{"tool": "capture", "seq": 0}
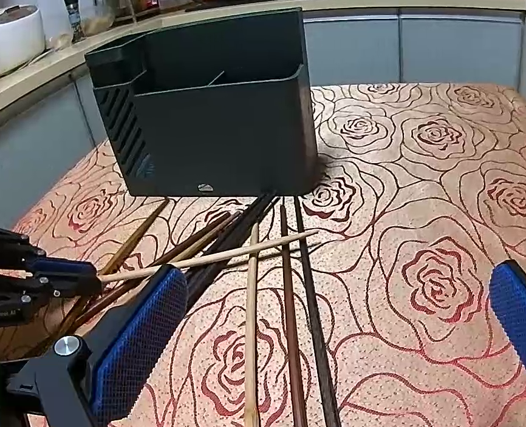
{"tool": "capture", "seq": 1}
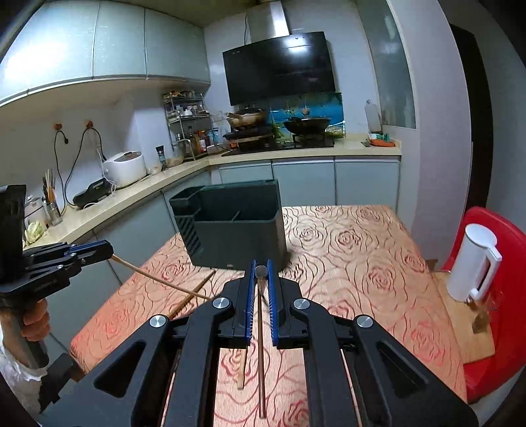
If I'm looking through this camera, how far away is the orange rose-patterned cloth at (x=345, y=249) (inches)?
15.7
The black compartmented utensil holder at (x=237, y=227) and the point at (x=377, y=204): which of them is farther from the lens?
point at (x=377, y=204)
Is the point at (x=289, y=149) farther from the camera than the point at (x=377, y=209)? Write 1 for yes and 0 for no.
1
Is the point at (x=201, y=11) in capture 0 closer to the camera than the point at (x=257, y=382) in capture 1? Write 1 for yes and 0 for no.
0
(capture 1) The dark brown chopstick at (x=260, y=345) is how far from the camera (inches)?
9.4
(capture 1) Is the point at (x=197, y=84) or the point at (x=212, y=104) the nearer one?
point at (x=197, y=84)
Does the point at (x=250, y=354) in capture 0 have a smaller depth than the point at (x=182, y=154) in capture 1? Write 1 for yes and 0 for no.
1
